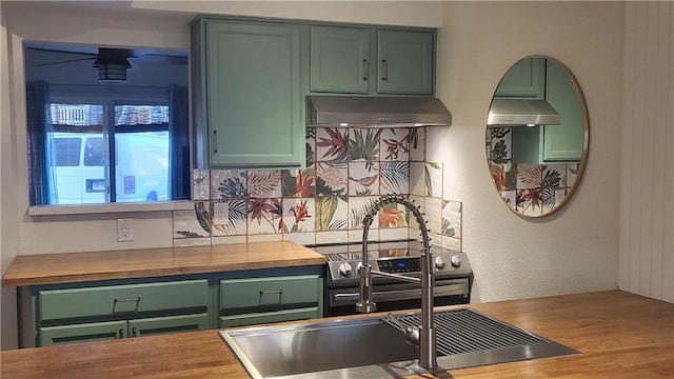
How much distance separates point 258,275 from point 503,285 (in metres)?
1.16

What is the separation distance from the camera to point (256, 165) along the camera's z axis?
3367mm

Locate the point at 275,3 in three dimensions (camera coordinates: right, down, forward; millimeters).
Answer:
(-307, -927, 3328)

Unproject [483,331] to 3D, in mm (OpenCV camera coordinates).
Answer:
(454, 438, 2062)

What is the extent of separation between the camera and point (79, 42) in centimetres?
330

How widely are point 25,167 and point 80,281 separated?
2.57 ft

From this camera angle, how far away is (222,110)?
10.8ft

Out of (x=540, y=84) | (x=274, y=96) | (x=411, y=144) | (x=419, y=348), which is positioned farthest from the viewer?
(x=411, y=144)

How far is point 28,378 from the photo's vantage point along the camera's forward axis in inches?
64.2

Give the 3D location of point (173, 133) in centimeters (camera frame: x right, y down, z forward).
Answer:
(-89, -31, 363)

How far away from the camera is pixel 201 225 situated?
359 centimetres

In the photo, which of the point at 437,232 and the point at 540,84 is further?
the point at 437,232

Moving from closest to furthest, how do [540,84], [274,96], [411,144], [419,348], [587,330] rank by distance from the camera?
[419,348] → [587,330] → [540,84] → [274,96] → [411,144]

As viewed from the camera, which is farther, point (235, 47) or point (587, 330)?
point (235, 47)

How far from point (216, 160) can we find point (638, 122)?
6.24ft

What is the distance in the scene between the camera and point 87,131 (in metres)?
3.47

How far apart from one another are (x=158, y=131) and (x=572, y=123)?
6.96 ft

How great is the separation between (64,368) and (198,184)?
194cm

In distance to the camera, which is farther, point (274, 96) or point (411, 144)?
point (411, 144)

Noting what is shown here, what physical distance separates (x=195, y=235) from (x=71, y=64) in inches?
42.7

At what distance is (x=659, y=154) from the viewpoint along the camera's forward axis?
246 cm

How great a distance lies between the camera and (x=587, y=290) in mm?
2746

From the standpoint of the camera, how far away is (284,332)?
6.88ft
